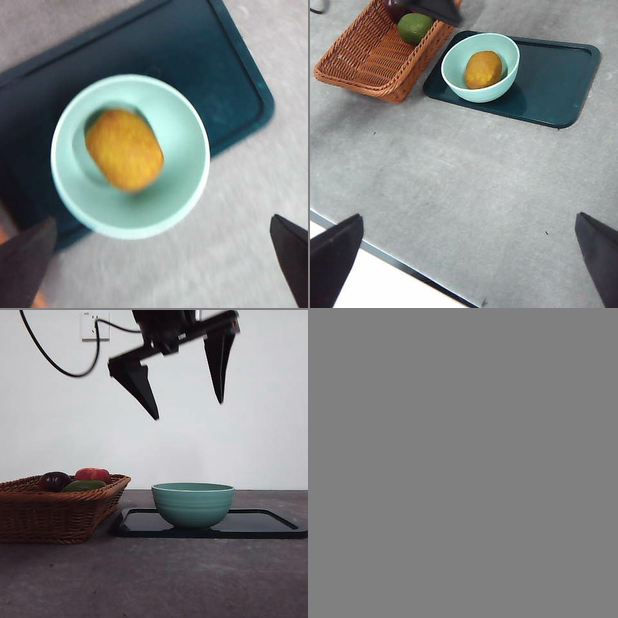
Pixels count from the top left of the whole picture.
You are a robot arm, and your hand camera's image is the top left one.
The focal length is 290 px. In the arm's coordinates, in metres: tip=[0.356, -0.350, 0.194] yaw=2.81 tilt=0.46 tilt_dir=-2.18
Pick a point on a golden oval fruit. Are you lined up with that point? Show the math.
Golden oval fruit: at (124, 149)
Going straight down, the gripper lands at: (145, 200)
Error right in the image ≈ -0.018 m
Error up in the image ≈ 0.043 m
Image right, in the arm's axes = (cos(yaw), sin(yaw)) = (cos(2.81), sin(2.81)) = (-0.946, 0.326)
Image up, in the arm's axes = (-sin(yaw), cos(yaw)) = (-0.326, -0.946)
Move = error right × image right + error up × image up = -0.018 × (-0.946, 0.326) + 0.043 × (-0.326, -0.946) = (0.003, -0.047) m
New position = tip + move = (0.356, -0.350) + (0.003, -0.047) = (0.359, -0.397) m
Length of the move = √(0.003² + (-0.047)²) = 0.047 m
Lined up (within 0.02 m)? 0.047 ≥ 0.02, so no
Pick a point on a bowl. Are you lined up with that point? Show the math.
Bowl: at (192, 186)
Going straight down, the gripper lands at: (145, 200)
Error right in the image ≈ 0.038 m
Error up in the image ≈ 0.013 m
Image right, in the arm's axes = (cos(yaw), sin(yaw)) = (cos(2.81), sin(2.81)) = (-0.946, 0.326)
Image up, in the arm's axes = (-sin(yaw), cos(yaw)) = (-0.326, -0.946)
Move = error right × image right + error up × image up = 0.038 × (-0.946, 0.326) + 0.013 × (-0.326, -0.946) = (-0.040, 0.000) m
New position = tip + move = (0.356, -0.350) + (-0.040, 0.000) = (0.316, -0.350) m
Length of the move = √((-0.040)² + 0.000²) = 0.040 m
Lined up (within 0.02 m)? 0.040 ≥ 0.02, so no
